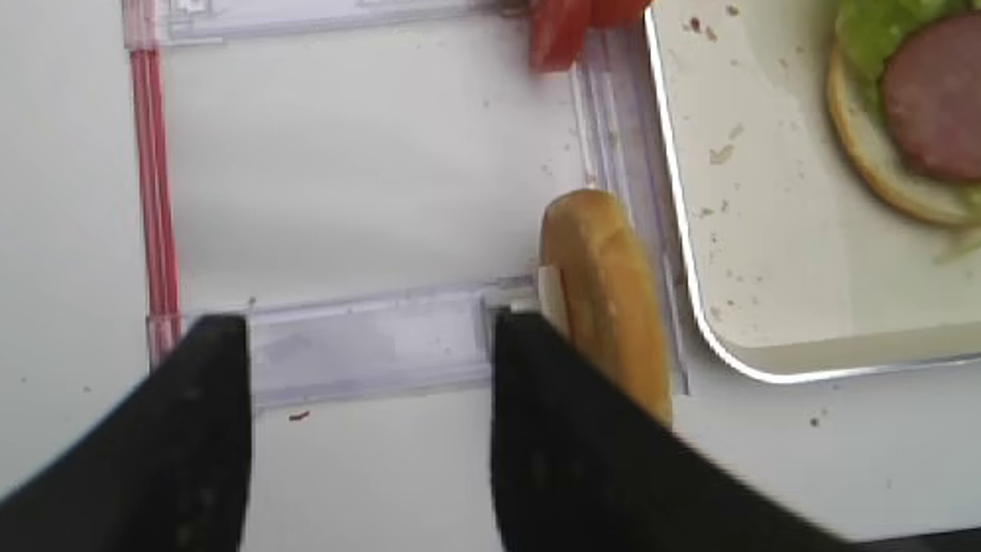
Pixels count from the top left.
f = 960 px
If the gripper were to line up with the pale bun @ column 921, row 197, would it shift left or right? Going by the photo, right.
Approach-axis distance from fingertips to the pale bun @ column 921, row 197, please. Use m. About 0.214 meters along the axis.
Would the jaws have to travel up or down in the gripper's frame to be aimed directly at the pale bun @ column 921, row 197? Go down.
